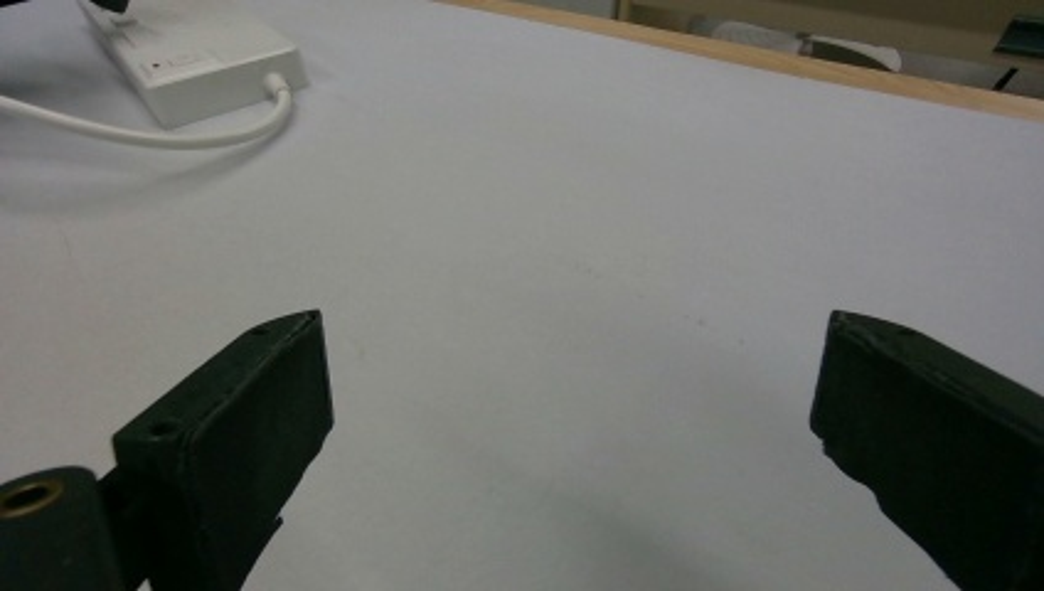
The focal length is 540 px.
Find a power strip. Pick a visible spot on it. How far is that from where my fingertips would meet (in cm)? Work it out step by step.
Where the fingertips would meet: pixel (563, 326), depth ≈ 11.2 cm
Power strip: pixel (193, 50), depth ≈ 31.3 cm
Forward = object depth - fingertip depth = 31.3 - 11.2 = 20.1 cm
Right of the fingertips ≈ -20.2 cm
Down from the fingertips ≈ -15.0 cm
Total distance = sqrt(forward^2 + right^2 + down^2) = sqrt(20.1^2 + (-20.2)^2 + (-15.0)^2) = 32.2 cm
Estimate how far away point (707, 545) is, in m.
0.135
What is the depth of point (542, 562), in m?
0.133
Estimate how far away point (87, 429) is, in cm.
16.1
